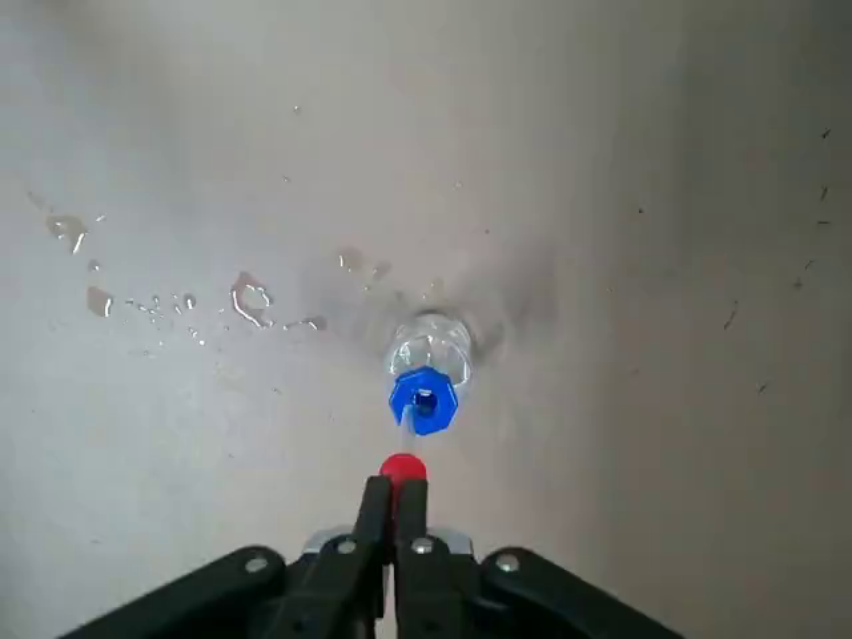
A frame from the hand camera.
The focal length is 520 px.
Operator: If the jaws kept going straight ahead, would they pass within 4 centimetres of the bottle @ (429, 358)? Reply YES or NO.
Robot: YES.
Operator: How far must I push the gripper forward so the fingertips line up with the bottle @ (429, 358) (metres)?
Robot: 0.140 metres.
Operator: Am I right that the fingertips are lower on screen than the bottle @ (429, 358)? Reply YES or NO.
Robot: YES.
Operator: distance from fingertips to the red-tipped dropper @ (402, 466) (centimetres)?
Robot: 1.1 centimetres.
